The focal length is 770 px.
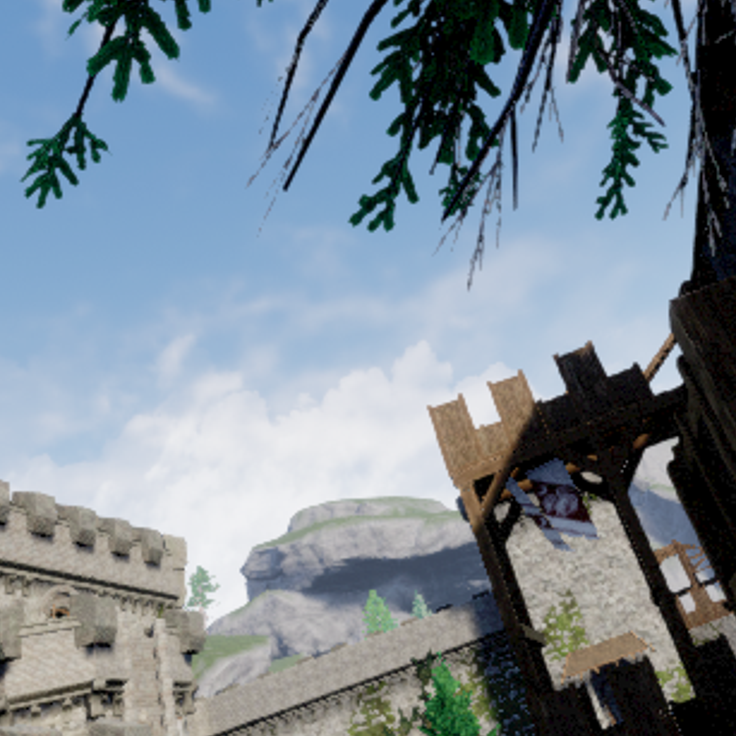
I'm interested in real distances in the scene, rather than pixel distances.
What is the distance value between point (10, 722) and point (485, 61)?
112ft

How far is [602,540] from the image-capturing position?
51.8 m

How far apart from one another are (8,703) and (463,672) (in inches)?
1281

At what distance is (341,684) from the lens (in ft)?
187

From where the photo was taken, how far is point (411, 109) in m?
3.25

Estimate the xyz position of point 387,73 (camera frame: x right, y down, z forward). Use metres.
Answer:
(0.10, -1.23, 3.10)

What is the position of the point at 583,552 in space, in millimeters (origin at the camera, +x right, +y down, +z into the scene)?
(14987, 12318, 51993)

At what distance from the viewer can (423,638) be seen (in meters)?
56.2

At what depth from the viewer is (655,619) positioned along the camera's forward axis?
4902cm

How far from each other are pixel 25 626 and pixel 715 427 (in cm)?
3318

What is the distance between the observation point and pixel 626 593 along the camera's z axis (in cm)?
5015

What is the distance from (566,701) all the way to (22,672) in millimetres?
22235

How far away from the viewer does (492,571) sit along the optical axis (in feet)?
66.3

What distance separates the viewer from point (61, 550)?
127ft

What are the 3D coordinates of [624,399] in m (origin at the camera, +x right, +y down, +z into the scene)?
(7.17, 0.78, 20.64)

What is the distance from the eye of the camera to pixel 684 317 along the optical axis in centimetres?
355
